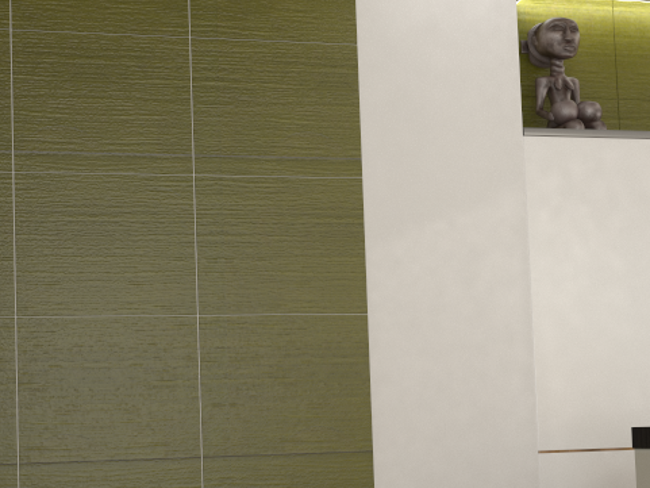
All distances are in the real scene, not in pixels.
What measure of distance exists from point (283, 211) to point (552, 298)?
2.96ft

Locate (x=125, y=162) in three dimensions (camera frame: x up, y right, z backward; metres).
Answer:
(0.24, -0.58, -3.49)

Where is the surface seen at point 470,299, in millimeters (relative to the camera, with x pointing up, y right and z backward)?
(-173, 448, -3725)

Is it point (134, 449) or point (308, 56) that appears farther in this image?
point (308, 56)

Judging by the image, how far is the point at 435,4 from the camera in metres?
3.85

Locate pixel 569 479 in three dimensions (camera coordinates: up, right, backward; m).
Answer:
(-0.73, 0.76, -3.72)

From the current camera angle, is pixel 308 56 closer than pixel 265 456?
No

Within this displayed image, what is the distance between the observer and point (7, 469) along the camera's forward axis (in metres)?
3.26

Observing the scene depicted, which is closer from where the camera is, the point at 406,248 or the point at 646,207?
the point at 406,248

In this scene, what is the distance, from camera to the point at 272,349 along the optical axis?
3.52m

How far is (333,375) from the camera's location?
3.56 m

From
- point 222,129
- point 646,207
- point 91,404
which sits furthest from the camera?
point 646,207

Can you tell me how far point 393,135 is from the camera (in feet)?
12.3

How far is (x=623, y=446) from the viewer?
3792 mm

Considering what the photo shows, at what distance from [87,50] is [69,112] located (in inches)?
7.6

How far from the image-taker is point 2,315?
3.32 metres

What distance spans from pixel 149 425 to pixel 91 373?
0.22 meters

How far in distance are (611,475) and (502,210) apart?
2.95 feet

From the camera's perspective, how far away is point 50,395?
10.9 feet

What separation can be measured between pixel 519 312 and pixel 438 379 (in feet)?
1.12

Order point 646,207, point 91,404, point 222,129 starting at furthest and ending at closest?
point 646,207, point 222,129, point 91,404

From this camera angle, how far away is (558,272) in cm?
383

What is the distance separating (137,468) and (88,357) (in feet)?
1.13
